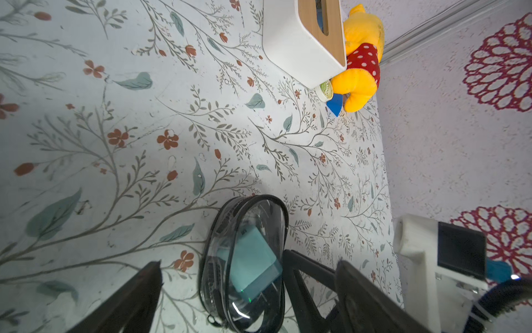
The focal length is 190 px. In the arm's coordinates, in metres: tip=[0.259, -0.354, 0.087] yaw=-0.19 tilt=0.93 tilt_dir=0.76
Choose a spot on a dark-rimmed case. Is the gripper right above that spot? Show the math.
Dark-rimmed case: pixel (245, 259)
Spot straight below the gripper: (196, 249)
Offset right in the image ≈ 0.028 m
Offset up in the image ≈ -0.006 m
Image right, in the arm's axes = (cos(yaw), sin(yaw)) = (cos(-0.19), sin(-0.19)) = (0.982, -0.189)
Image up, in the arm's axes = (-sin(yaw), cos(yaw)) = (0.189, 0.982)
Move = offset right × image right + offset up × image up = 0.028 × (0.982, -0.189) + (-0.006) × (0.189, 0.982) = (0.026, -0.011) m
Goal = tip + move = (0.259, -0.354) + (0.026, -0.011) = (0.285, -0.365) m
Length of the move = √(0.026² + (-0.011)²) = 0.028 m
Lined up (within 0.02 m)? 0.028 ≥ 0.02, so no
